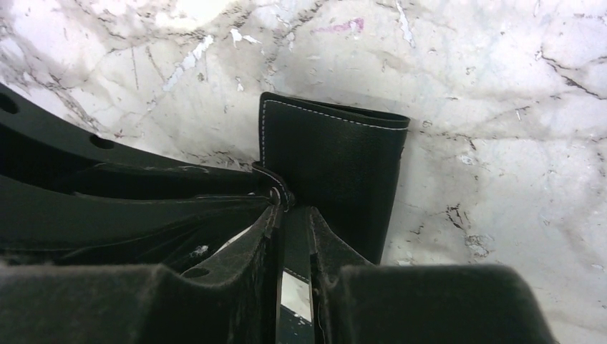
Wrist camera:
Taking depth into account, what's the distance between the holder at (336, 161) and pixel (129, 56)?
(A) 0.081 meters (B) 0.255 meters (C) 0.119 meters (D) 0.174 meters
(D) 0.174 meters
I need to know if the holder at (336, 161) is closer than 0.075 meters to the camera.
(A) No (B) Yes
(A) No
Where along the depth axis is pixel (527, 108), counting from the camera?
(A) 0.233 meters (B) 0.060 meters (C) 0.119 meters
(C) 0.119 meters
What is the direct line distance between pixel (434, 135) and pixel (387, 129)?
(A) 0.012 meters (B) 0.045 meters (C) 0.023 meters
(C) 0.023 meters
What's the camera depth reading for pixel (434, 135)?
(A) 0.139 meters (B) 0.065 meters (C) 0.045 meters (D) 0.095 meters
(A) 0.139 meters
How much farther than pixel (288, 172) is pixel (109, 94) from the camera?
(A) 0.080 meters (B) 0.037 meters
(A) 0.080 meters
How far apart are pixel (288, 172) and pixel (159, 242) in real space, point to point?
(A) 0.035 meters (B) 0.017 meters (C) 0.070 meters (D) 0.009 meters
(C) 0.070 meters
What is the distance between pixel (109, 94) and pixel (527, 108), measured point to point?
(A) 0.095 meters (B) 0.162 meters (C) 0.275 meters
(C) 0.275 meters
